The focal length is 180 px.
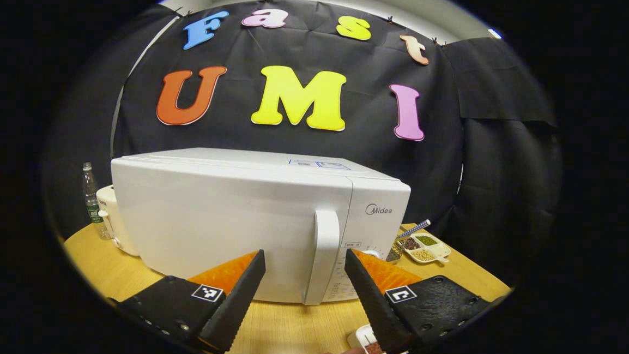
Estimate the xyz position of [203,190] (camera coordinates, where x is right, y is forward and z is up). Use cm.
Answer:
(-10.2, 13.6, -1.4)

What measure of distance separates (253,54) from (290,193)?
0.704m

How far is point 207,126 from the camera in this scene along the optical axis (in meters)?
0.516

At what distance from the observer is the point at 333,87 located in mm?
571

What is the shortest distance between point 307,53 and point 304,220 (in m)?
0.708

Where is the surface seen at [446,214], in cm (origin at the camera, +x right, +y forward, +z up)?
(71.8, 72.5, -22.8)

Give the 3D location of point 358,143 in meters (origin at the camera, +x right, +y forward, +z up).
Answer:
(0.162, 0.606, 0.138)

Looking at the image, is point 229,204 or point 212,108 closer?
point 229,204

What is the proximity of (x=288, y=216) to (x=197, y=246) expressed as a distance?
0.118 metres

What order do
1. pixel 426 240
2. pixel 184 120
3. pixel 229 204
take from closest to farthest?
pixel 229 204
pixel 426 240
pixel 184 120

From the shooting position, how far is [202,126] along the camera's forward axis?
1.676ft

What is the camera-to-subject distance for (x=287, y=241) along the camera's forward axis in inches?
6.18

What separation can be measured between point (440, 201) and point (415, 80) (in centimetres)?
68.0

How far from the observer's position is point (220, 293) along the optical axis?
66 mm

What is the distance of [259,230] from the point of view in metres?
0.151

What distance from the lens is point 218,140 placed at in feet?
1.746

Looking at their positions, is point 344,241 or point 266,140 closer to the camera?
point 344,241

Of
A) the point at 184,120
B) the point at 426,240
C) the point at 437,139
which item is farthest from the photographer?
the point at 437,139

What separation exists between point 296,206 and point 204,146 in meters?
0.549

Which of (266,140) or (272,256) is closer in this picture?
(272,256)

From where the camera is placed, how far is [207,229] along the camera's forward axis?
0.145 metres

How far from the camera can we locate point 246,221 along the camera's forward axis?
14.7 cm

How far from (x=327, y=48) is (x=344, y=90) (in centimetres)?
24.4
